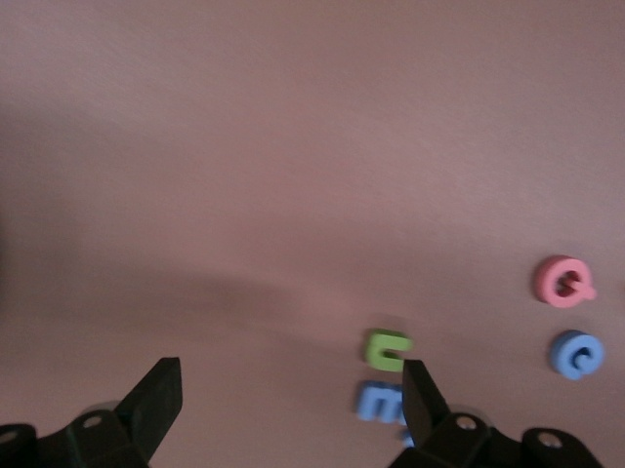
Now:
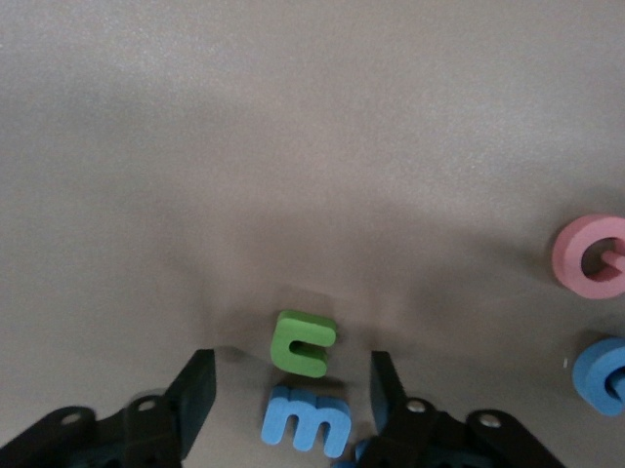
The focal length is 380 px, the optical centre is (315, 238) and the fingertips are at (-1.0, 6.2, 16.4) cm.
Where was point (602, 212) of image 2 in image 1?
[566, 255]
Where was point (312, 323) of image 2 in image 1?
[395, 336]
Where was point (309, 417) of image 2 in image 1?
[390, 399]
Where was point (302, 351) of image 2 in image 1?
[388, 355]
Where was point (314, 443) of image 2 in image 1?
[393, 417]
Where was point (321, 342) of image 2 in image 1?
[402, 348]
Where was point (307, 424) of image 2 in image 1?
[389, 404]
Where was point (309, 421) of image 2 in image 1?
[390, 402]
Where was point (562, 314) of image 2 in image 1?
[541, 317]
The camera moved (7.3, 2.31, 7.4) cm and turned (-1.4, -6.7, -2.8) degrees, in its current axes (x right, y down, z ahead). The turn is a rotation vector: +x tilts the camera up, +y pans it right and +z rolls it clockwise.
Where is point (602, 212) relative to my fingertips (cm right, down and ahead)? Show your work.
Same point in image 1: (566, 255)
Lens distortion: small
Corrected for the turn = (566, 255) rotated by (1.4, 6.7, 2.8) degrees = (634, 261)
Parallax in y = 261 − 212 = 49 px
Pixels from centre = 261 − 238 = 23 px
Depth = (focal length × move down − pixels from centre × move ahead) / parallax = (380 × 2.31 − 23 × 7.4) / 49 = (877.8 − 170.2) / 49 = 707.6 / 49 = 14.4 cm
Right of the camera = (x − centre x) × depth / focal length = (602 − 315) × 14.4 / 380 = 10.9 cm
Down from the camera = (y − centre y) × depth / focal length = (212 − 238) × 14.4 / 380 = -1.0 cm
Offset = (right, down, depth) − fingertips = (10.9, -1.0, 14.4) − (-1.0, 6.2, 16.4) = (11.9, -7.2, -2.0) cm
Would closing now pinch that exact spot? no
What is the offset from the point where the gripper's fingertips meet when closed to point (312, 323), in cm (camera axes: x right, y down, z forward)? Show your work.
Same point in image 1: (395, 336)
Lens distortion: small
Corrected for the turn = (395, 336) rotated by (1.4, 6.7, 2.8) degrees = (437, 334)
Parallax in x = 437 − 312 = 125 px
Pixels from centre = 437 − 315 = 122 px
Depth = (focal length × move right − pixels from centre × move ahead) / parallax = (380 × 7.3 − 122 × 7.4) / 125 = (2774 − 902.8) / 125 = 1871.2 / 125 = 15.0 cm
Right of the camera = (x − centre x) × depth / focal length = (312 − 315) × 15.0 / 380 = -0.1 cm
Down from the camera = (y − centre y) × depth / focal length = (323 − 238) × 15.0 / 380 = 3.4 cm
Offset = (right, down, depth) − fingertips = (-0.1, 3.4, 15.0) − (-1.0, 6.2, 16.4) = (0.9, -2.8, -1.4) cm
Would closing now pinch that exact spot? no
